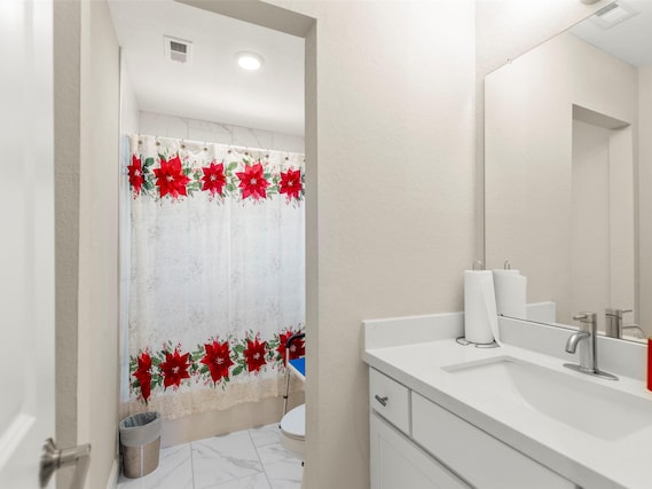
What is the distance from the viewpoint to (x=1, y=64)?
386 millimetres

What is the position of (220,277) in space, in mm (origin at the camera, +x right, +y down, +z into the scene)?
(-730, 231, 2341)

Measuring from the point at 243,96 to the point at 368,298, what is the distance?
6.10 ft

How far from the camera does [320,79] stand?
3.85ft

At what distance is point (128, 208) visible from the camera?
2093 mm

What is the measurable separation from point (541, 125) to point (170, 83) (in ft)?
7.04

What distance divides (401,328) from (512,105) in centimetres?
100

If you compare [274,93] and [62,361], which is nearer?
[62,361]

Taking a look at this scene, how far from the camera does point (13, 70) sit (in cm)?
42

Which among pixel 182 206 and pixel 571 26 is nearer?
pixel 571 26

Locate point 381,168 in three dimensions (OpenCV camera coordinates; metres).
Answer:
(0.21, -0.29, 1.27)

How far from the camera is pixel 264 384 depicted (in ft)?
8.06

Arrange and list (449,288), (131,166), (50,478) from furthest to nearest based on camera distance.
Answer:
(131,166)
(449,288)
(50,478)

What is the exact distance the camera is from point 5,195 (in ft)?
1.27

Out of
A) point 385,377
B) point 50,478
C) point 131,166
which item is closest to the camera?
point 50,478

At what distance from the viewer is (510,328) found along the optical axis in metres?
1.29

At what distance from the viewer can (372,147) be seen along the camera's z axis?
1257mm

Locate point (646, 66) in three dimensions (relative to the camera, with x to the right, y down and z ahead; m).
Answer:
(0.93, -0.52, 0.97)

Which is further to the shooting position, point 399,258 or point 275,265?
point 275,265

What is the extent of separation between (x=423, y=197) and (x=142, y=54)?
1728 millimetres

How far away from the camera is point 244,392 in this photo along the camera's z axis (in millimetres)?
2400

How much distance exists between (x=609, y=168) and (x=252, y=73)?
74.6 inches

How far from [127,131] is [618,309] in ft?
8.39
